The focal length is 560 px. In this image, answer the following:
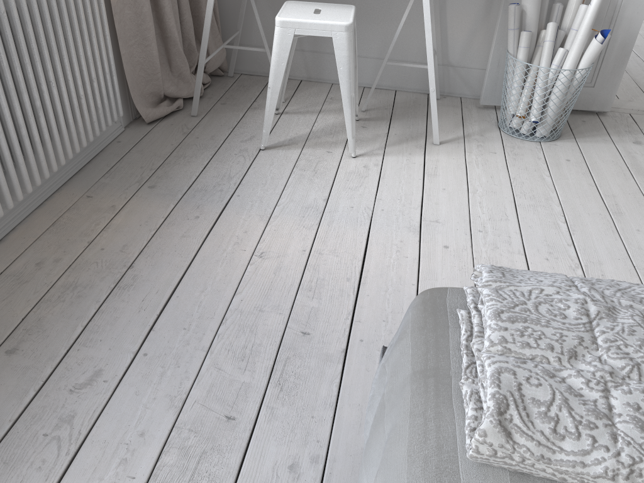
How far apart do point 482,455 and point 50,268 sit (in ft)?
4.82

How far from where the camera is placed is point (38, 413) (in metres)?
1.26

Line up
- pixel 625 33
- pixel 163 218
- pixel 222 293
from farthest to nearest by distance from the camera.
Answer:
pixel 625 33 → pixel 163 218 → pixel 222 293

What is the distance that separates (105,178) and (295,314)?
1027mm

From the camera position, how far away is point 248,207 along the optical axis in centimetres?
200

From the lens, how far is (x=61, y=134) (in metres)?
1.87

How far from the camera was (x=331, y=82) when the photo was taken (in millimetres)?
3067

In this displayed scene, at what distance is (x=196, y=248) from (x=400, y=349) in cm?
113

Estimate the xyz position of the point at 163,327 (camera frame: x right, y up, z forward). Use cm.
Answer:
(-43, -24, 149)

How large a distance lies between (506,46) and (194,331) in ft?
6.79

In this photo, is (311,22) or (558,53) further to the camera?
(558,53)

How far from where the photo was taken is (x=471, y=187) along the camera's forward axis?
2.19m

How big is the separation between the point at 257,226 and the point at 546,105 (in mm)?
1505

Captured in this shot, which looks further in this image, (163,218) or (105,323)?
(163,218)

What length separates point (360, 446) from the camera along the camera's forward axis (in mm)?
1226

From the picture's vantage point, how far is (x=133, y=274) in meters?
1.66

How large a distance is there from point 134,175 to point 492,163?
1.46 metres

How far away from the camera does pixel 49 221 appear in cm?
187

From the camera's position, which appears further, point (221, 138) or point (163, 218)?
point (221, 138)

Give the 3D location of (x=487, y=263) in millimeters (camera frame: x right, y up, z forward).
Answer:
(532, -78, 1791)

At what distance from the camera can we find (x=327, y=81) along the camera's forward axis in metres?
3.07

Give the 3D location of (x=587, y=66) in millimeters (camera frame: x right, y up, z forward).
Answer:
(1154, 749, 2422)

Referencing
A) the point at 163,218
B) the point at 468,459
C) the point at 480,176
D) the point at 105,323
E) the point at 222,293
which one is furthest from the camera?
the point at 480,176
